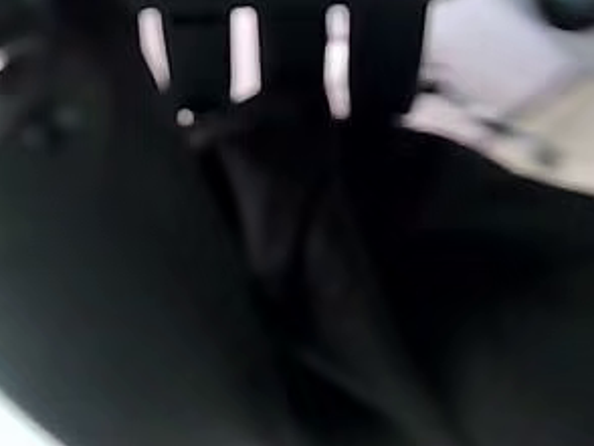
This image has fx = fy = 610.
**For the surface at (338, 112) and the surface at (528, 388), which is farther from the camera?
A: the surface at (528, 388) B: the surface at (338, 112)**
B

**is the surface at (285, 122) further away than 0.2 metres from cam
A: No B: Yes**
A

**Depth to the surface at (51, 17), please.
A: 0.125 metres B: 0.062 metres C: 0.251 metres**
B

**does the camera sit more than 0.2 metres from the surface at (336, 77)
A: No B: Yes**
A

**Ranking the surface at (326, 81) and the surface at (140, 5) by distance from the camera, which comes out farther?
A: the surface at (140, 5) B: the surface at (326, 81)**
B

